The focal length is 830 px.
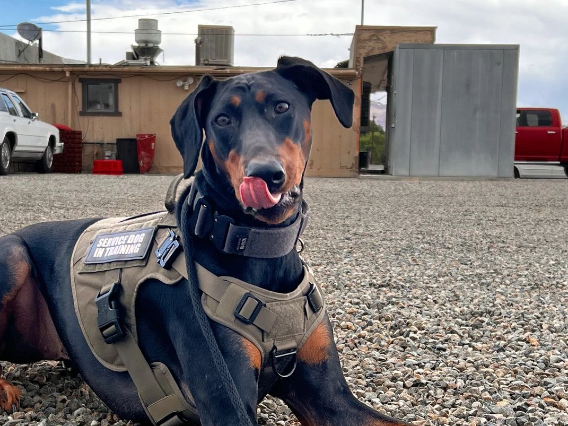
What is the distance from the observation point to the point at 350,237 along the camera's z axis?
749 cm

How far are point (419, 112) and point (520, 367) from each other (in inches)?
686

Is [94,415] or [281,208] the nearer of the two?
[281,208]

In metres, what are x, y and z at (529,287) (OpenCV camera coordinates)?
(1.51, 0.46, 5.13)

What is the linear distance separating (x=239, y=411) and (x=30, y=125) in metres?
14.9

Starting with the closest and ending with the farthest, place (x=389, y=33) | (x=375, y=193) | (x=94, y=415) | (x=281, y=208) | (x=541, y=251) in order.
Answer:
(x=281, y=208) → (x=94, y=415) → (x=541, y=251) → (x=375, y=193) → (x=389, y=33)

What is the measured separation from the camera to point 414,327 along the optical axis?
3.95 m

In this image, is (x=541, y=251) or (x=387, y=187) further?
(x=387, y=187)

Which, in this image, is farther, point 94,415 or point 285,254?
point 94,415

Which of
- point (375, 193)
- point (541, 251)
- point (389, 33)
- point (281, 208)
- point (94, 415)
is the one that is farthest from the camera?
point (389, 33)

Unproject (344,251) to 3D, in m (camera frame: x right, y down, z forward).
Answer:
(0.48, 0.31, 6.54)

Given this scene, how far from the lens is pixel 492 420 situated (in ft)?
8.71

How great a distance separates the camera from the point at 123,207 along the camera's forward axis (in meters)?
9.47

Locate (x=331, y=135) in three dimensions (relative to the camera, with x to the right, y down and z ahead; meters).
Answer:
(1.15, -1.87, 20.49)

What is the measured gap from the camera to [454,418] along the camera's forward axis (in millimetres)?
2682

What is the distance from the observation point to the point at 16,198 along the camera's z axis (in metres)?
10.5

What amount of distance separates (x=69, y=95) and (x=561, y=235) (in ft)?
47.8

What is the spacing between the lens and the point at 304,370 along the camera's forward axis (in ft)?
7.31

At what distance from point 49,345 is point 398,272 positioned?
3.22m

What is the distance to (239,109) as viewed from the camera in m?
2.15

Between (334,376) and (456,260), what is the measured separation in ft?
13.6

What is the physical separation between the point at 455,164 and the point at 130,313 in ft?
61.2

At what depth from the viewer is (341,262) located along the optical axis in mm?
5954
